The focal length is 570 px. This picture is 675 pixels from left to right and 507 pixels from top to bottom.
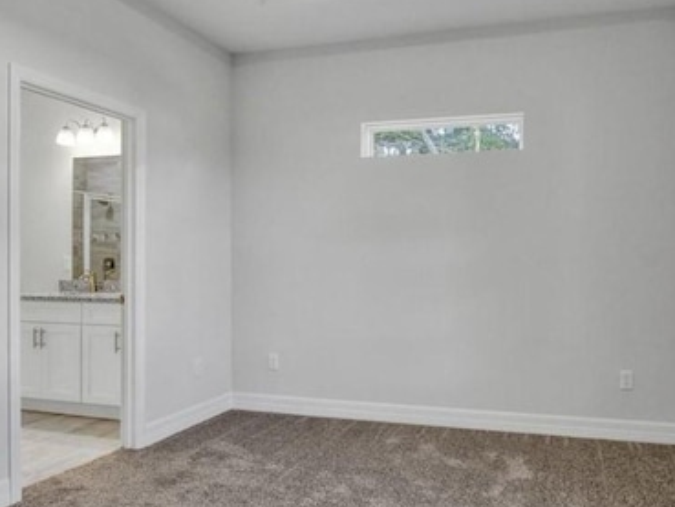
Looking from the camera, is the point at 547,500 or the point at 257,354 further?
the point at 257,354

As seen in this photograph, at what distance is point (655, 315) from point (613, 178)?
0.87 meters

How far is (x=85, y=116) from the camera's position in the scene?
16.2 feet

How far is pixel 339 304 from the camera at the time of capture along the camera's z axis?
4.02 m

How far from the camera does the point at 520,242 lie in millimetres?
3508

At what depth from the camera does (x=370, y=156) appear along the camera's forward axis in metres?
3.93

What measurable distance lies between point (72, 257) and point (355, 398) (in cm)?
271

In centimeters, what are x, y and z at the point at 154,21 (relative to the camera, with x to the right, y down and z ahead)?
(-109, -142, 362)

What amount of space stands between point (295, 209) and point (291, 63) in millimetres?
1052

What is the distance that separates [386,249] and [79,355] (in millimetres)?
2261

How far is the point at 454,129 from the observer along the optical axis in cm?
375

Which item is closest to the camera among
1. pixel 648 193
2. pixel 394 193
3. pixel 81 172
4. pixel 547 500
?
pixel 547 500

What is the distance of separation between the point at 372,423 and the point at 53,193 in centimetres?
326

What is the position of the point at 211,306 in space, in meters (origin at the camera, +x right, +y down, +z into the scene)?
(-0.86, 0.37, 4.15)

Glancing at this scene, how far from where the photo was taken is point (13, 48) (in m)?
2.81

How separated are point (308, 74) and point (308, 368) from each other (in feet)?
6.88

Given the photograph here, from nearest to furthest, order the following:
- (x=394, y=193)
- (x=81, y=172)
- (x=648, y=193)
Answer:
(x=648, y=193), (x=394, y=193), (x=81, y=172)

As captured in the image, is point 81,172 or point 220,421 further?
point 81,172

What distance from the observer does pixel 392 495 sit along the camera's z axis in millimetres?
2689

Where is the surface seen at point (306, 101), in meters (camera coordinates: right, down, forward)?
(-0.20, -1.08, 4.10)

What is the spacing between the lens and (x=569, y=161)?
3.39m

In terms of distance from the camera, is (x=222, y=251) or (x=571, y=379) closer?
(x=571, y=379)

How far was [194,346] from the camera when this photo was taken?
13.1 feet
